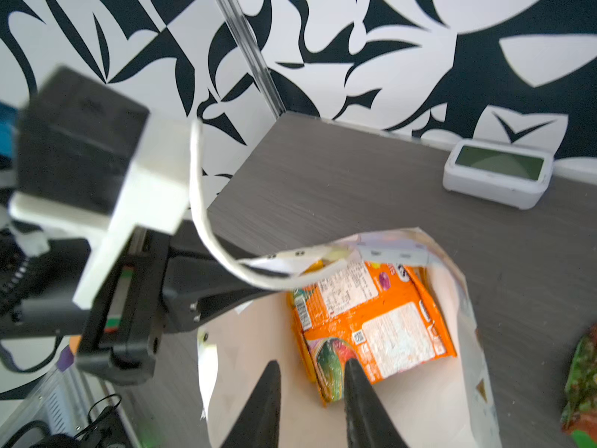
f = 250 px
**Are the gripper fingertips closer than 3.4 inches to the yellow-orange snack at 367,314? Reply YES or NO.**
NO

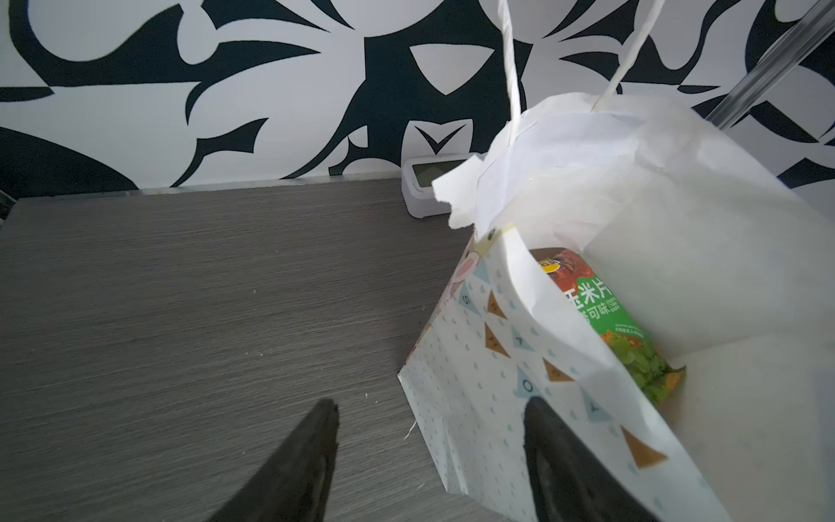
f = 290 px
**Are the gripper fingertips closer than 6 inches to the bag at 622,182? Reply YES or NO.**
NO

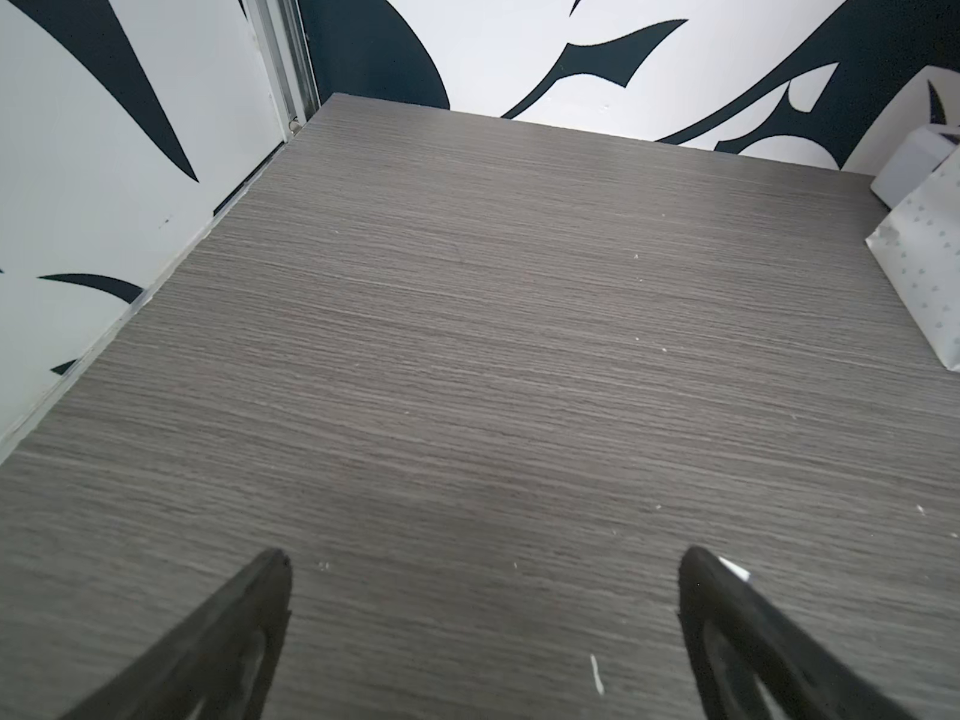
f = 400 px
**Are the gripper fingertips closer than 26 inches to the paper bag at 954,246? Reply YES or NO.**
YES

